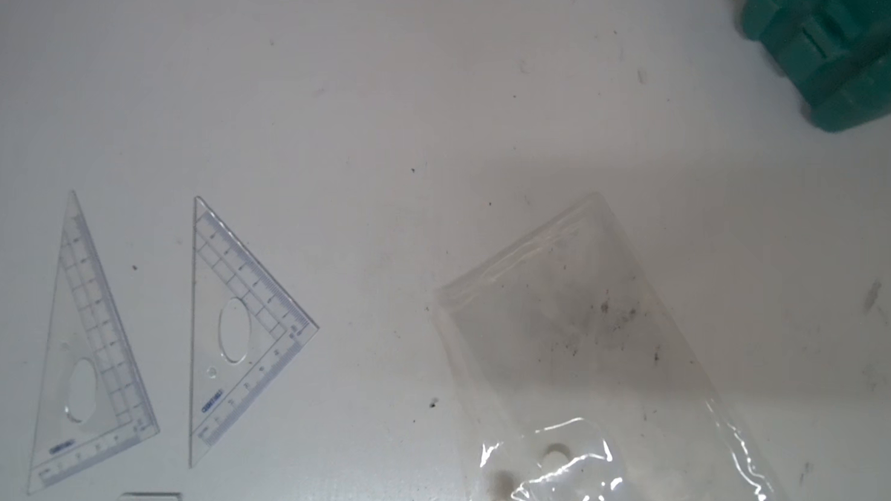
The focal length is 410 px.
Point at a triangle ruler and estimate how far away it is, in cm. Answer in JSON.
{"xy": [232, 379], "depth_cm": 19.0}
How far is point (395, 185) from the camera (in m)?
0.192
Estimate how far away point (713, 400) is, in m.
0.183
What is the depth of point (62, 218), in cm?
19.6
